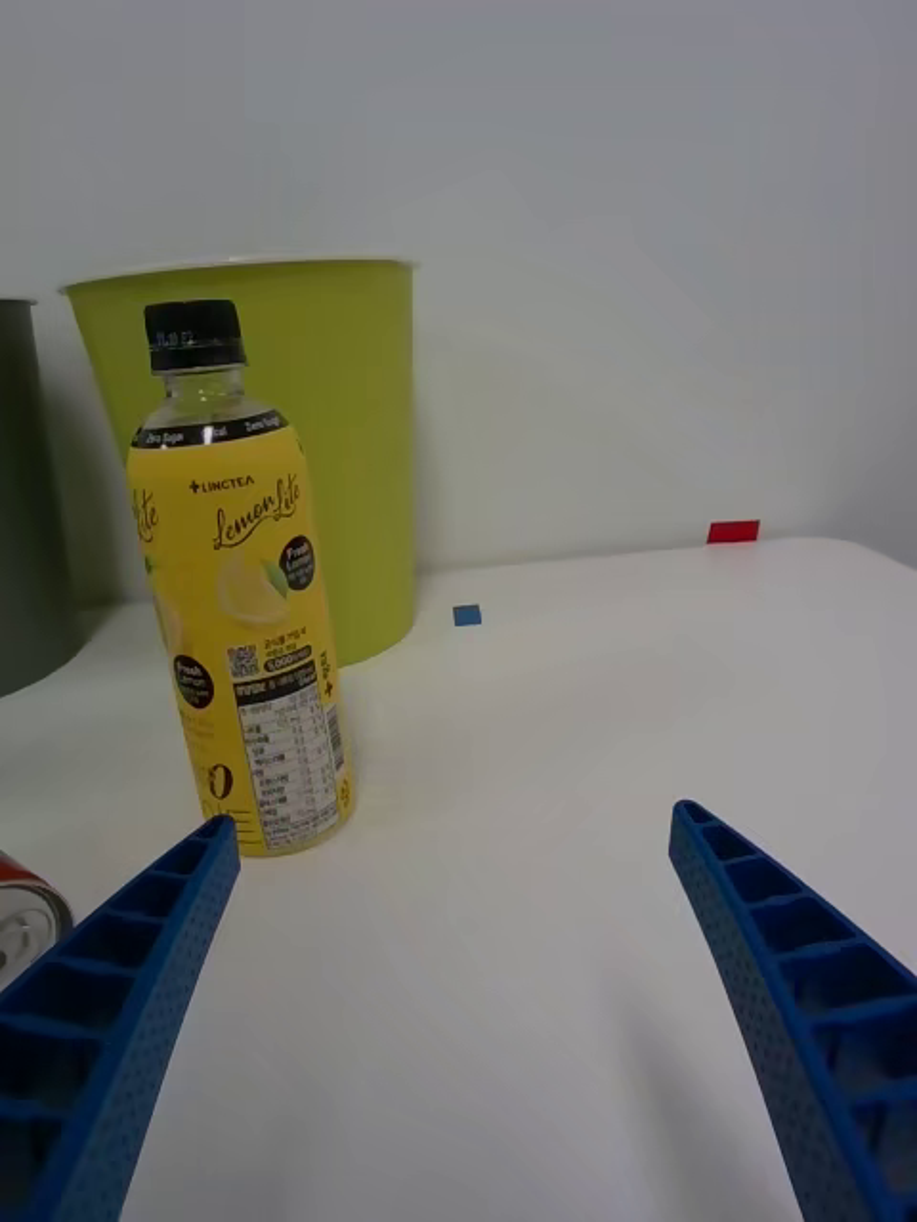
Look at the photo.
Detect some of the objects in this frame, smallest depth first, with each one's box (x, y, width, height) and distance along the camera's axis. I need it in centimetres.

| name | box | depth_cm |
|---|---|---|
| yellow plastic bottle | [128, 300, 225, 555] | 24.4 |
| green bin | [63, 258, 352, 406] | 39.5 |

